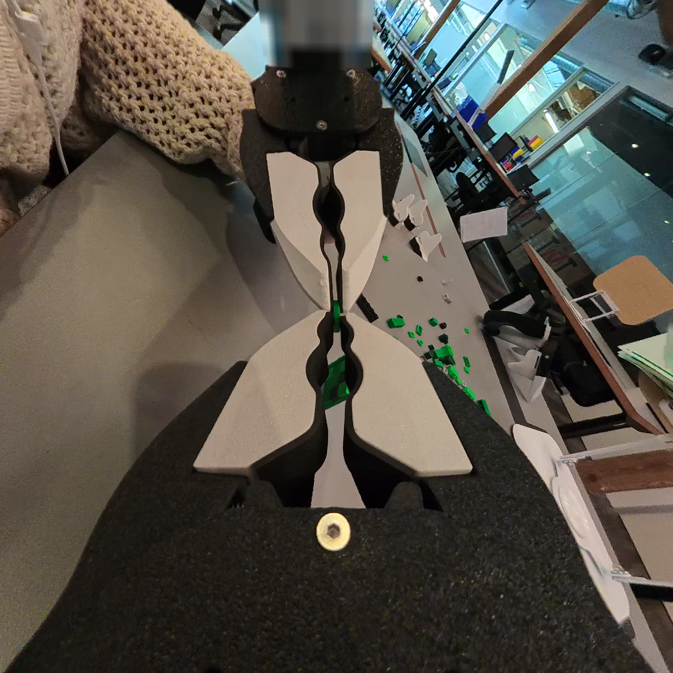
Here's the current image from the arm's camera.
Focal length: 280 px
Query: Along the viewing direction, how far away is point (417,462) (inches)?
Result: The camera is 2.5 in from point (417,462).
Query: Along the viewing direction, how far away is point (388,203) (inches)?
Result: The camera is 6.0 in from point (388,203).
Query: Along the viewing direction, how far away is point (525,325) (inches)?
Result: The camera is 19.8 in from point (525,325).
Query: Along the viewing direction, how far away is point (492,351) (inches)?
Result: The camera is 20.6 in from point (492,351).
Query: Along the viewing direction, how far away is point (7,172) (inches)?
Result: The camera is 6.4 in from point (7,172).
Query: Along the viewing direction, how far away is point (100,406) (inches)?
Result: The camera is 5.5 in from point (100,406).
